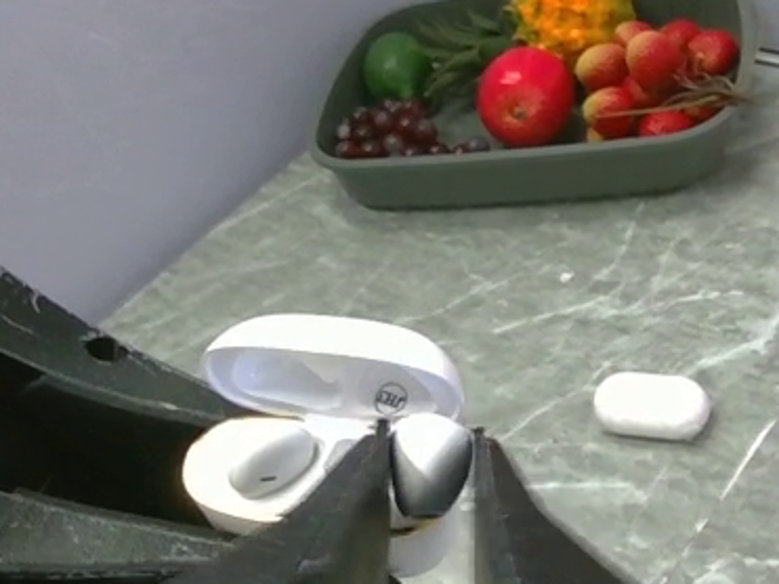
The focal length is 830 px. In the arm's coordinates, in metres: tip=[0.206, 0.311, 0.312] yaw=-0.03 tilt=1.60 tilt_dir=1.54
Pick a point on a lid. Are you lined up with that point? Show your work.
Lid: pixel (282, 364)
Going straight down, the gripper lands at: (428, 456)
Error right in the image ≈ -0.029 m
Error up in the image ≈ 0.021 m
Image right, in the arm's axes = (cos(yaw), sin(yaw)) = (cos(-0.03), sin(-0.03)) = (1.000, -0.030)
Image up, in the arm's axes = (-sin(yaw), cos(yaw)) = (0.030, 1.000)
Move = error right × image right + error up × image up = -0.029 × (1.000, -0.030) + 0.021 × (0.030, 1.000) = (-0.028, 0.022) m
Goal = tip + move = (0.206, 0.311) + (-0.028, 0.022) = (0.178, 0.333) m
Distance to move = √((-0.028)² + 0.022²) = 0.036 m
Lined up (within 0.02 m)? 0.036 ≥ 0.02, so no
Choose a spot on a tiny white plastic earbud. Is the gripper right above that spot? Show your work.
Tiny white plastic earbud: pixel (282, 454)
Going straight down, the gripper lands at: (428, 456)
Error right in the image ≈ -0.029 m
Error up in the image ≈ 0.004 m
Image right, in the arm's axes = (cos(yaw), sin(yaw)) = (cos(-0.03), sin(-0.03)) = (1.000, -0.030)
Image up, in the arm's axes = (-sin(yaw), cos(yaw)) = (0.030, 1.000)
Move = error right × image right + error up × image up = -0.029 × (1.000, -0.030) + 0.004 × (0.030, 1.000) = (-0.029, 0.005) m
Goal = tip + move = (0.206, 0.311) + (-0.029, 0.005) = (0.177, 0.316) m
Distance to move = √((-0.029)² + 0.005²) = 0.029 m
Lined up (within 0.02 m)? 0.029 ≥ 0.02, so no
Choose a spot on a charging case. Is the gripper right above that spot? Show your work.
Charging case: pixel (339, 374)
Going straight down, the gripper lands at: (428, 456)
Error right in the image ≈ -0.018 m
Error up in the image ≈ 0.019 m
Image right, in the arm's axes = (cos(yaw), sin(yaw)) = (cos(-0.03), sin(-0.03)) = (1.000, -0.030)
Image up, in the arm's axes = (-sin(yaw), cos(yaw)) = (0.030, 1.000)
Move = error right × image right + error up × image up = -0.018 × (1.000, -0.030) + 0.019 × (0.030, 1.000) = (-0.017, 0.020) m
Goal = tip + move = (0.206, 0.311) + (-0.017, 0.020) = (0.189, 0.331) m
Distance to move = √((-0.017)² + 0.020²) = 0.026 m
Lined up (within 0.02 m)? 0.026 ≥ 0.02, so no
